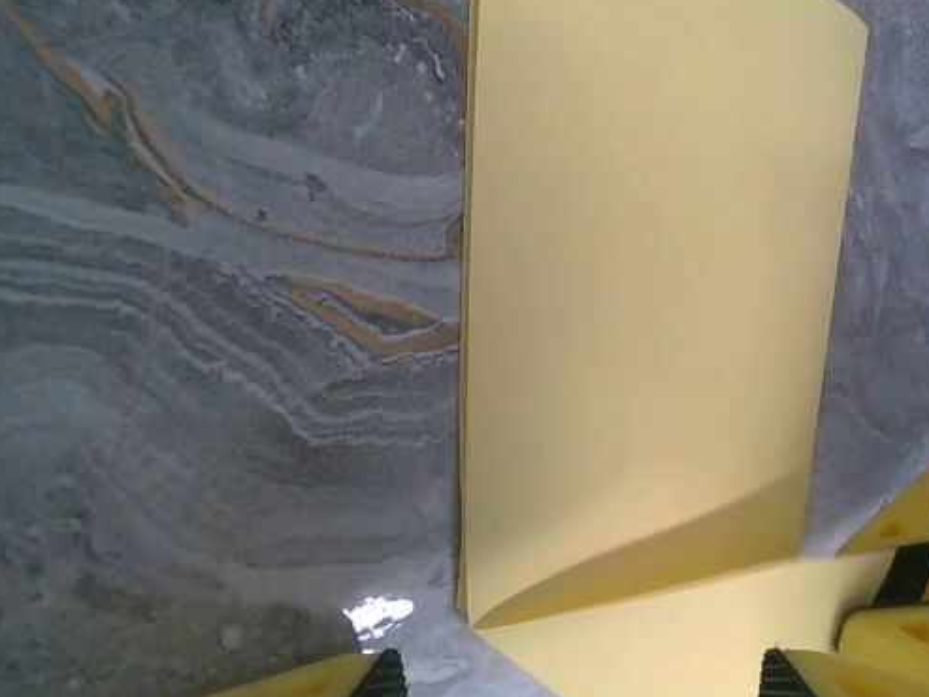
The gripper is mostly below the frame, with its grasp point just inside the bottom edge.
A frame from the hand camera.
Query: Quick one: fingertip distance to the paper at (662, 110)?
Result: Around 0.087 metres to the paper at (662, 110).
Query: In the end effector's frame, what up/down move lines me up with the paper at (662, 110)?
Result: You'd move 0.065 metres up.
